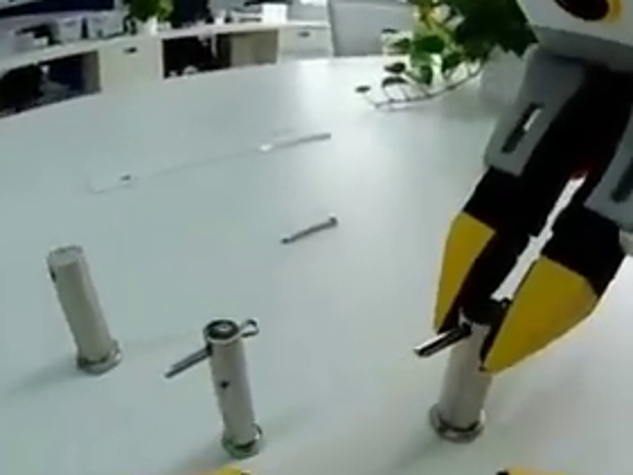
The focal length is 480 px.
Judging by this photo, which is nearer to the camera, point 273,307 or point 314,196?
point 273,307

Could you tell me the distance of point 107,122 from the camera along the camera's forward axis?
687 mm

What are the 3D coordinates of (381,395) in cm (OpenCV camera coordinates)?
(3.0, 7.5, 21.6)

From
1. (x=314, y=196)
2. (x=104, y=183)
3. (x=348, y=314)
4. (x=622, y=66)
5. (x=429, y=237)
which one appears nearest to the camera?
(x=622, y=66)

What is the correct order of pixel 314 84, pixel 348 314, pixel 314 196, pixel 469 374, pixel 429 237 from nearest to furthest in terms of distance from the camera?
pixel 469 374, pixel 348 314, pixel 429 237, pixel 314 196, pixel 314 84

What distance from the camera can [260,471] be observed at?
0.178 meters

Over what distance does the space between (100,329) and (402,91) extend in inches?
30.16

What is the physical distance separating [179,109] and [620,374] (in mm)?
708

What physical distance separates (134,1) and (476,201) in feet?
11.666

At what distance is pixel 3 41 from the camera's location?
3.888 meters

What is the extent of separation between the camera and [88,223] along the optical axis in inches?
14.84

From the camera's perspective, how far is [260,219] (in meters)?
0.381

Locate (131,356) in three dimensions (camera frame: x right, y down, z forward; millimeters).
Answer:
(-100, 62, 238)

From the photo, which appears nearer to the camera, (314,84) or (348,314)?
(348,314)

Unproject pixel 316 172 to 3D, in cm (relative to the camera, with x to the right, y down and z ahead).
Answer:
(0.0, -6.5, 47.2)

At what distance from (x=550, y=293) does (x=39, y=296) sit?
303 millimetres

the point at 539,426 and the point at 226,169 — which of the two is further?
the point at 226,169

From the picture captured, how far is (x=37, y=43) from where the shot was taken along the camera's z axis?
13.092 feet

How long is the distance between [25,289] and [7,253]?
0.231 ft

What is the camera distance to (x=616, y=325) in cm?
25.6

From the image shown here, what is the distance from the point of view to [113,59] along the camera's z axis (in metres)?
2.552

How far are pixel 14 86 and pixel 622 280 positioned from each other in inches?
168.38

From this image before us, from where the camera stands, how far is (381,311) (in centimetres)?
27.4
